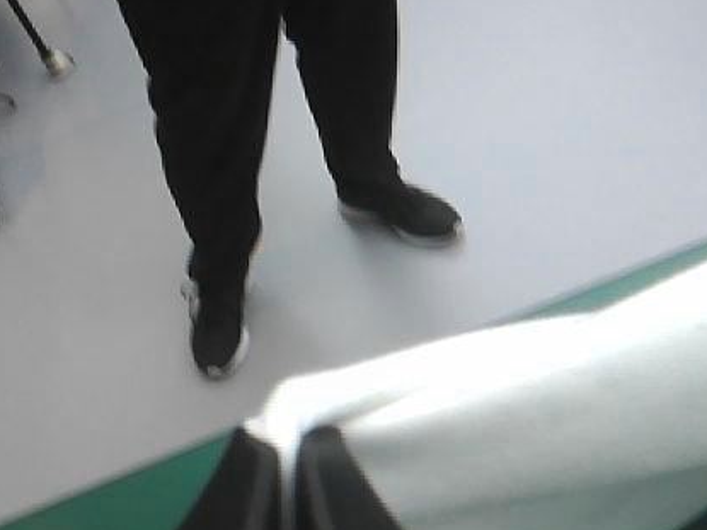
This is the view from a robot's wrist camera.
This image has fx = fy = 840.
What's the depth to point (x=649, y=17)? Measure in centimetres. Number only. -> 172.6
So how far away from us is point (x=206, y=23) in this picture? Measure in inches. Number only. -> 33.3
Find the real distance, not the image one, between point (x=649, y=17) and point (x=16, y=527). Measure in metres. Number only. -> 1.596
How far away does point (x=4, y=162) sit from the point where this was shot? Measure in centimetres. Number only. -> 194.0
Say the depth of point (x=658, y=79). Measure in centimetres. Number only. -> 161.3
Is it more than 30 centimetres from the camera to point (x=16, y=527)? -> yes
